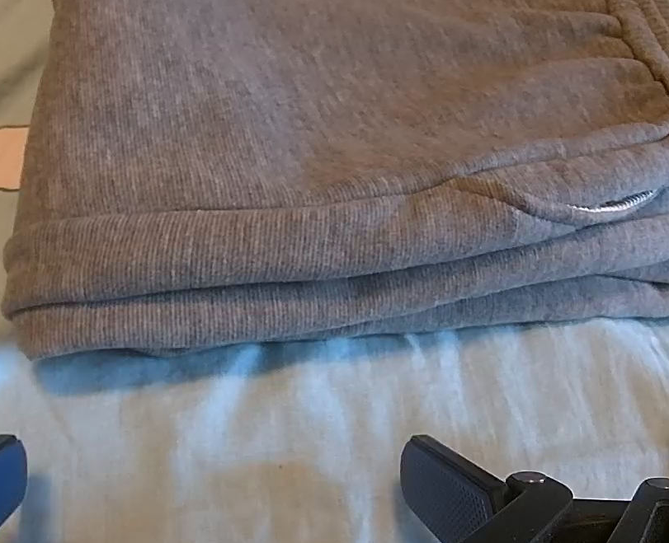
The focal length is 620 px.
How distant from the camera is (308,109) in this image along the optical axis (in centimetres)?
21.5

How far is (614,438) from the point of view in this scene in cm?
19.1

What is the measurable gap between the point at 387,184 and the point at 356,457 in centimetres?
8.0

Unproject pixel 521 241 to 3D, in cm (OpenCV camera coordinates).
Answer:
(5.7, -0.9, 18.1)

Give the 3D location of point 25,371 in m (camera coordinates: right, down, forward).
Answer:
(-0.094, 0.031, 0.170)

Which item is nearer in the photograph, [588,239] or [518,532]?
[518,532]

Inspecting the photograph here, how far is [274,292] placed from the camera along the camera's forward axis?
17.1 centimetres

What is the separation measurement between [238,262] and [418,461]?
0.229 feet

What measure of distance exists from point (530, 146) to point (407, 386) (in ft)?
0.288

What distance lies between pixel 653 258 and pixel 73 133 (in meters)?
0.208

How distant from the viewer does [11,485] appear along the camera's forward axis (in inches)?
4.51

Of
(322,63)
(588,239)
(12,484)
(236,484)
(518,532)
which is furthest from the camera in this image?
(322,63)

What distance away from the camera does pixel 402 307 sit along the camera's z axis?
0.184 meters

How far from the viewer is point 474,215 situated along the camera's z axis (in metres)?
0.175

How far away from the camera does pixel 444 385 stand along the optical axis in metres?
0.195

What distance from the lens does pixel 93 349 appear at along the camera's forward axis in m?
0.162

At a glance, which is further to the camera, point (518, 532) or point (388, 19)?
point (388, 19)

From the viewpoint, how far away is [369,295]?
0.586ft

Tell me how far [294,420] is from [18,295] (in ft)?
0.291

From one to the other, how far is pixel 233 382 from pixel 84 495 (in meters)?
0.056

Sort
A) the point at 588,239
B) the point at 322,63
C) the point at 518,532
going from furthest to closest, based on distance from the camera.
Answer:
the point at 322,63
the point at 588,239
the point at 518,532

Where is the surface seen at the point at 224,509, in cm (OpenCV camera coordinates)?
(-2.8, 6.5, 15.7)

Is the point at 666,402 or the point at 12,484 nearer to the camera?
the point at 12,484
